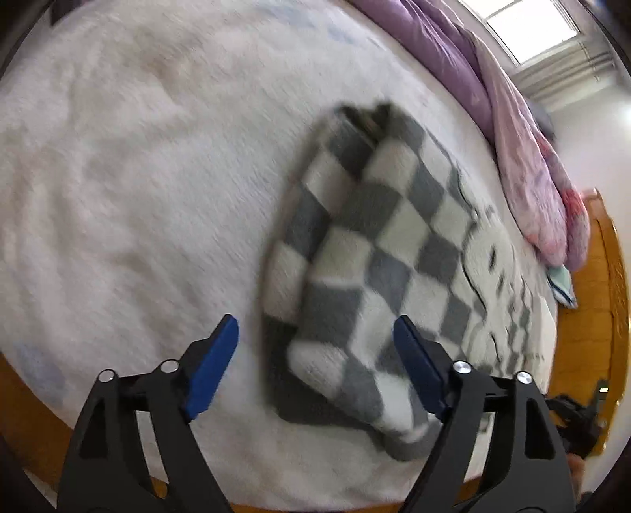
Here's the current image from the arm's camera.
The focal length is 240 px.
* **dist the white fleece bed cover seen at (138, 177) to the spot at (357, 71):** 31.6 centimetres
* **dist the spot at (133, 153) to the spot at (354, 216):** 17.9 centimetres
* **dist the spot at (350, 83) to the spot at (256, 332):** 30.7 centimetres
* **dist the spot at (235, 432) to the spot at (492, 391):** 16.4 centimetres
